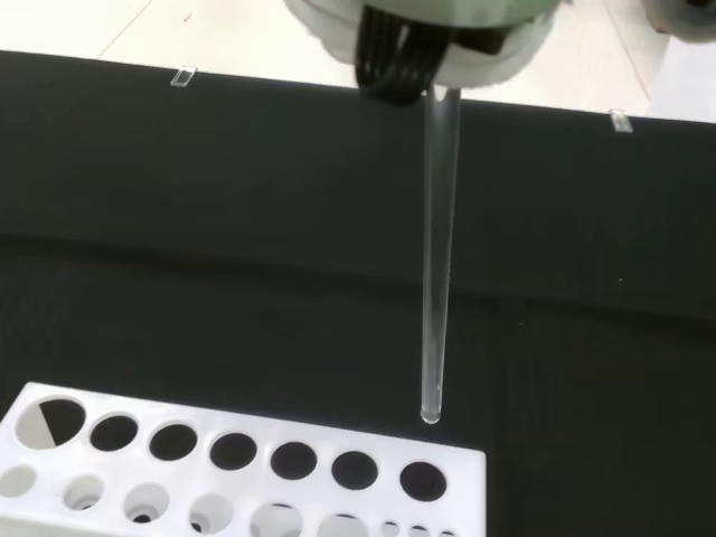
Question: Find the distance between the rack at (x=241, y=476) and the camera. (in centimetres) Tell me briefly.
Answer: About 30.9 cm.

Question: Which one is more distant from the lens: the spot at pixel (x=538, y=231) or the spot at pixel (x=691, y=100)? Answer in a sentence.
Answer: I think the spot at pixel (x=691, y=100).

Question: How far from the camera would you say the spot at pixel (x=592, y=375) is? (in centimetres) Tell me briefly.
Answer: 48.3 cm or so.

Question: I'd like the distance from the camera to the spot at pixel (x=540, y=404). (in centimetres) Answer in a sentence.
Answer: I'd say 46.0 cm.

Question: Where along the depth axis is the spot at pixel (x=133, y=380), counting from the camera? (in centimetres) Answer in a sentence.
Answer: It's roughly 45.2 cm from the lens.

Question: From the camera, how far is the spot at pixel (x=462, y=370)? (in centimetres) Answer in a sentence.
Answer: That's 47.8 cm.

